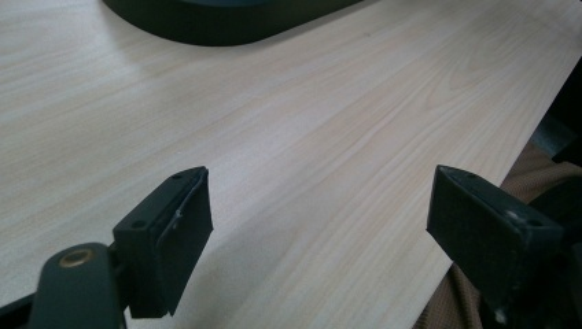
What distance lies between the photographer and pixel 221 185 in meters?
0.150

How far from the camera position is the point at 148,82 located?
170 millimetres

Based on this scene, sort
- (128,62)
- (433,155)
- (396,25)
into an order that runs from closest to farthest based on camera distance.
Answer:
(128,62), (433,155), (396,25)

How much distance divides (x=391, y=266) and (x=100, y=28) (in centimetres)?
21.9

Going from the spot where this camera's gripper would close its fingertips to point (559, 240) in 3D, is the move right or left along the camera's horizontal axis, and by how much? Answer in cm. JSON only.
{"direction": "right", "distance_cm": 4.4}

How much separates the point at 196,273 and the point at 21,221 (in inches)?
2.93

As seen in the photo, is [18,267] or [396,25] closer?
[18,267]

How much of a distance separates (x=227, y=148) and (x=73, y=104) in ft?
0.266

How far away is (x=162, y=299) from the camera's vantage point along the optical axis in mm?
69

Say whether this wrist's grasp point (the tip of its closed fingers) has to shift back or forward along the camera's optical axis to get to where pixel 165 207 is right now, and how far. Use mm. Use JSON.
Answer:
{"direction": "back", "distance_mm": 39}

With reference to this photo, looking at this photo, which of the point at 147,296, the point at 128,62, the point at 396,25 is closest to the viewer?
the point at 147,296

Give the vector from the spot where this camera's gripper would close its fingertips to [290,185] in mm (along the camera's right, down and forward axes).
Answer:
(-10, 5, 47)

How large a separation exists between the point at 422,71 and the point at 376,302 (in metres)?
0.186

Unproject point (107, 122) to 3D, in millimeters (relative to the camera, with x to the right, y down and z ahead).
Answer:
(-94, -21, 152)

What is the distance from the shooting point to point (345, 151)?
7.09 inches

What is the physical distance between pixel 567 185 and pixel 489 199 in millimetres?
312

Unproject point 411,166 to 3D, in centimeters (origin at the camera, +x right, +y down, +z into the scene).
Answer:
(7.7, 0.2, 18.7)

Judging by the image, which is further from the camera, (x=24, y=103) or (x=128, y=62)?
(x=128, y=62)

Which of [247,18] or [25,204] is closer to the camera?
[25,204]

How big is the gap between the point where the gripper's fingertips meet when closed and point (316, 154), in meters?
0.063

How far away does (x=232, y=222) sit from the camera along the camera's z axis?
5.60 inches

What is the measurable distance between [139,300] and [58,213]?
8.7cm

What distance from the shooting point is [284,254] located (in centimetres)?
14.1

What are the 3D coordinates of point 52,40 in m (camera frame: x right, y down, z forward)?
(-0.135, -0.071, 0.169)

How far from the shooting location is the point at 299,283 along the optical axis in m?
0.136

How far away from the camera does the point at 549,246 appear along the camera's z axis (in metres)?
0.061

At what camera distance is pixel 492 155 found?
211 mm
